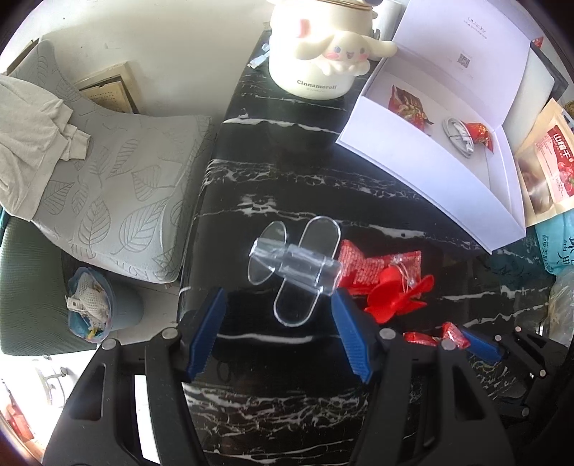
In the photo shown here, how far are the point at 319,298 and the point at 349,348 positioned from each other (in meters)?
0.060

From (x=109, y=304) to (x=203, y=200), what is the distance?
0.653 meters

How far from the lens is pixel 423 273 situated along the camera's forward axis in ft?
0.495

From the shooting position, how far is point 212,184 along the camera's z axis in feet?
0.541

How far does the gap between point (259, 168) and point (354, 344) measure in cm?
14.1

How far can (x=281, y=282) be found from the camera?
0.143 meters

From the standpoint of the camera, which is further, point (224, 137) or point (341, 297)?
point (224, 137)

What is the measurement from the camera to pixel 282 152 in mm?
178

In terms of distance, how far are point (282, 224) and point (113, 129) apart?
663 mm

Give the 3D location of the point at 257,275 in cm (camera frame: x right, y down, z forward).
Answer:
(-1.4, 3.0, 14.4)

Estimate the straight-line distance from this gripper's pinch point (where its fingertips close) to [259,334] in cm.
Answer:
3.5

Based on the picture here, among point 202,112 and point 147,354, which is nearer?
point 147,354

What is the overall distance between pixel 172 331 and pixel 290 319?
8.2cm

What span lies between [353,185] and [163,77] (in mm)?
659

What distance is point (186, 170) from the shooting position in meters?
0.489

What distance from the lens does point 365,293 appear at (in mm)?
139

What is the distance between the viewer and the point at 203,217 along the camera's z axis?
0.156 meters

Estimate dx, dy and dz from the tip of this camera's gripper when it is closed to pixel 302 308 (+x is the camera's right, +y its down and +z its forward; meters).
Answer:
(0.015, 0.017, 0.008)

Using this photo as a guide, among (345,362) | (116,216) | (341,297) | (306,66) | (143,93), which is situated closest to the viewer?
(341,297)

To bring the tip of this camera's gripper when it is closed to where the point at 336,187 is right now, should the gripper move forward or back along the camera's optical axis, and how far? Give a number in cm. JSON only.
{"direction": "forward", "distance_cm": 3.9}

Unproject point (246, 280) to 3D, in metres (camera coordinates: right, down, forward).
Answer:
(-0.022, 0.033, 0.142)

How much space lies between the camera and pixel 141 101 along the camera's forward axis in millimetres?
548

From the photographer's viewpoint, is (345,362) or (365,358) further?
(345,362)

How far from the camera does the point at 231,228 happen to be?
0.153 metres

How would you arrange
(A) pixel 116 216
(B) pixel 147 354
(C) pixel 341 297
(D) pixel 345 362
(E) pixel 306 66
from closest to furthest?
(B) pixel 147 354 < (C) pixel 341 297 < (D) pixel 345 362 < (E) pixel 306 66 < (A) pixel 116 216

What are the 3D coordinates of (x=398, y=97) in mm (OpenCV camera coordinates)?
(157, -175, 221)

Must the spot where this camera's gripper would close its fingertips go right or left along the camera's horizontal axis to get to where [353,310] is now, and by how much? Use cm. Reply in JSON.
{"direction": "right", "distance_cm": 3.4}
